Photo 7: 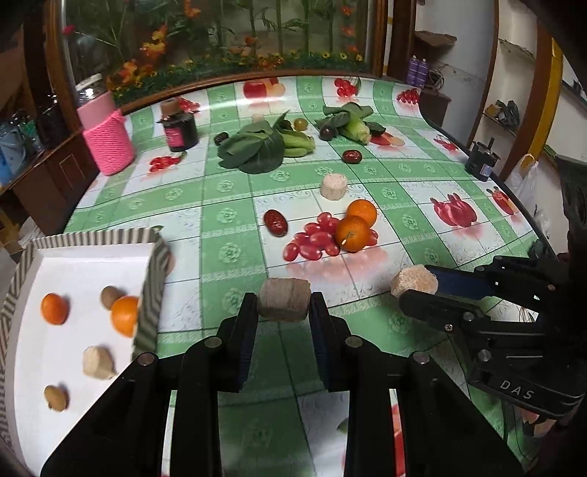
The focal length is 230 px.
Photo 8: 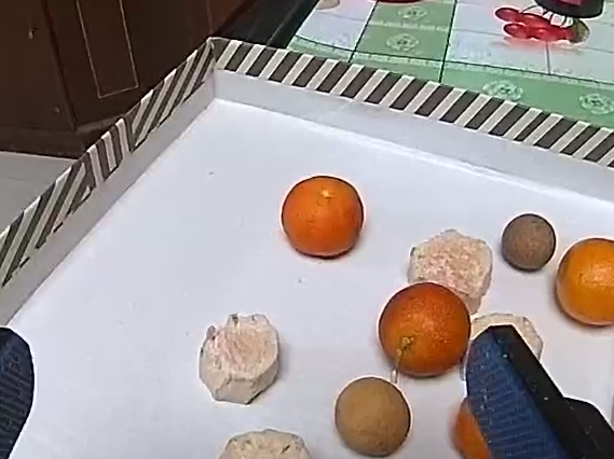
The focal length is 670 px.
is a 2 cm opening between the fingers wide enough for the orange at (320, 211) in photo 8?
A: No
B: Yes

A

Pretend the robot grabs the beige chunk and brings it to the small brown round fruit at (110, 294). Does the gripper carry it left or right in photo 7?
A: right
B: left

B

